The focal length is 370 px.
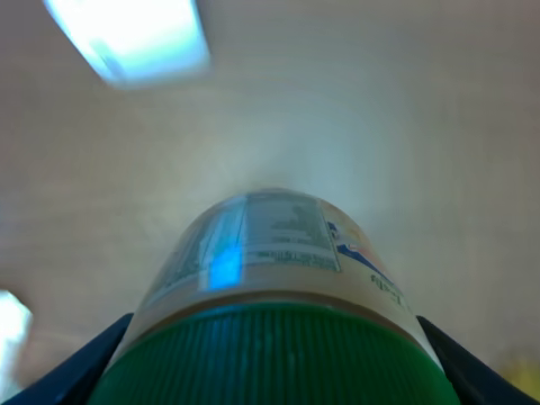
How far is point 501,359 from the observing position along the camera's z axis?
293mm

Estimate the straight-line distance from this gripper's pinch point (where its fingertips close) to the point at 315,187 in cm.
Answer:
22.1

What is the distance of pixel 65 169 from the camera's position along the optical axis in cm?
31.4

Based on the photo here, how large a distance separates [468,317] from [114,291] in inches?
11.62

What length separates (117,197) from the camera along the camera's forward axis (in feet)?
1.021

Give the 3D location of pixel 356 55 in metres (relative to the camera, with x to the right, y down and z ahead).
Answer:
(0.076, -0.128, 0.315)

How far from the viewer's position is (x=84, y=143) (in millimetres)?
315

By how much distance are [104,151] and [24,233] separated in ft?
0.311

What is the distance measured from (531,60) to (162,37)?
0.311 metres

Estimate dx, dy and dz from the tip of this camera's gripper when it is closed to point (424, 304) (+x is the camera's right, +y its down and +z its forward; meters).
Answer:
(0.126, 0.050, 0.204)

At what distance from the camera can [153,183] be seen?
311 mm

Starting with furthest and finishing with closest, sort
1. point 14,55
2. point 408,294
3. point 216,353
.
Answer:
point 14,55
point 408,294
point 216,353

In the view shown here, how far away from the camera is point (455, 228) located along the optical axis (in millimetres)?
302

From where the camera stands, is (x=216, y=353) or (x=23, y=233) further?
(x=23, y=233)

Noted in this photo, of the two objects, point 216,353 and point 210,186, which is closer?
point 216,353

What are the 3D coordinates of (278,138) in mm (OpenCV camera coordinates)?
(8, -54, 311)

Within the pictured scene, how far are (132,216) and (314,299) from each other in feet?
0.900

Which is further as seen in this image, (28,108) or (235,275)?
(28,108)

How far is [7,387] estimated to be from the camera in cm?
29.7

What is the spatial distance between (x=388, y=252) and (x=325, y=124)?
0.121 metres

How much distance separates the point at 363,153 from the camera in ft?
1.013

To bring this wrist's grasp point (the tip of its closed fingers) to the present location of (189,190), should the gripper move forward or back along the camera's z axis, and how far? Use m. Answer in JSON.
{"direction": "forward", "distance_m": 0.215}

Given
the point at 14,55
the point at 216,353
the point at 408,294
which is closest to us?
the point at 216,353

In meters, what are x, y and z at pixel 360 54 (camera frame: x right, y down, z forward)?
(0.080, -0.129, 0.315)

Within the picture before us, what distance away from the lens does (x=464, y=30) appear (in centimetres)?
31.4

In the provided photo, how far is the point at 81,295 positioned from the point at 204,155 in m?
0.154

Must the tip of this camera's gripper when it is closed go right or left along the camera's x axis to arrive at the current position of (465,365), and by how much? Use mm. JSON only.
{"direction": "right", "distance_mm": 31}
